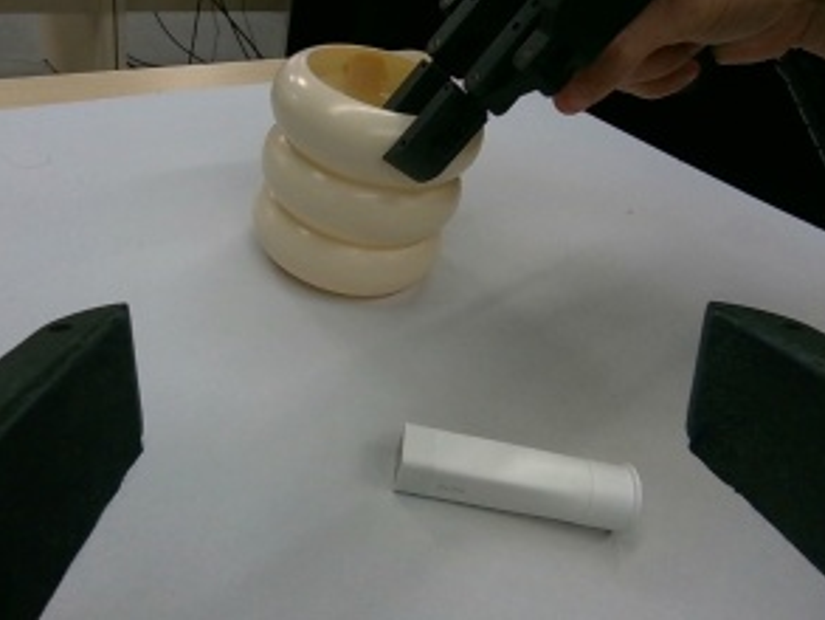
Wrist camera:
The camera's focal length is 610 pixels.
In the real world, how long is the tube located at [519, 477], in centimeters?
9.1 cm
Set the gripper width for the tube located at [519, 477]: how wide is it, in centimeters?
2.5 cm
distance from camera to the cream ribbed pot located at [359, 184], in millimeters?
280 mm
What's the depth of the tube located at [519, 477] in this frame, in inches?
8.8 in
